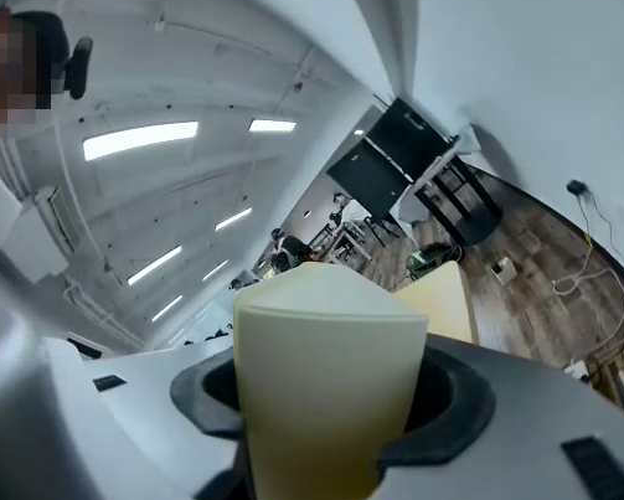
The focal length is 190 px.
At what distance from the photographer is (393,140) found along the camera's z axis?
3.473ft

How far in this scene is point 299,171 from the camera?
4795 mm

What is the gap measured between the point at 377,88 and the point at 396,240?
237.0 centimetres

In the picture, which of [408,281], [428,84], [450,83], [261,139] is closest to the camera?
[450,83]

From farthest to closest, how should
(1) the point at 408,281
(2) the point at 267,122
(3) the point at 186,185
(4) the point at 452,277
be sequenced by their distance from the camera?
(3) the point at 186,185
(2) the point at 267,122
(1) the point at 408,281
(4) the point at 452,277

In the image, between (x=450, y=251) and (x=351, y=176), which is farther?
(x=450, y=251)

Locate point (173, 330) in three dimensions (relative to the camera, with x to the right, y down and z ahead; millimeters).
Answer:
(-4726, 2770, 5450)

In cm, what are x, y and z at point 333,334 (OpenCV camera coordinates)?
(0.7, 3.0, 6.3)

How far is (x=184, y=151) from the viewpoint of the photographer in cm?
246.7

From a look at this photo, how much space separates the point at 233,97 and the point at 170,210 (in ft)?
8.242

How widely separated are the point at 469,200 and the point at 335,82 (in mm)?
3767

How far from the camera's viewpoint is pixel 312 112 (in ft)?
12.484

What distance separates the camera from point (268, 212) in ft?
19.219

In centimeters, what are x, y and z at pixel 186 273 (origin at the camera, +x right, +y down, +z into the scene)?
(-406.4, 80.6, 556.9)

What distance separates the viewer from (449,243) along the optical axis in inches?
59.19

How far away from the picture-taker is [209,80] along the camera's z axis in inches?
65.86

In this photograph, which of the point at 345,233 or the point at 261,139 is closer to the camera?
the point at 345,233

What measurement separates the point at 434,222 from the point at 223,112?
3.475 meters

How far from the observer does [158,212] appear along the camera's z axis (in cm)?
307.5

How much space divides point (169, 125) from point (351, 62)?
218.5 cm

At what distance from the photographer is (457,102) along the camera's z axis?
0.825 m

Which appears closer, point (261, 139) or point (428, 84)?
point (428, 84)

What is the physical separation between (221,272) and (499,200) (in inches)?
267.45
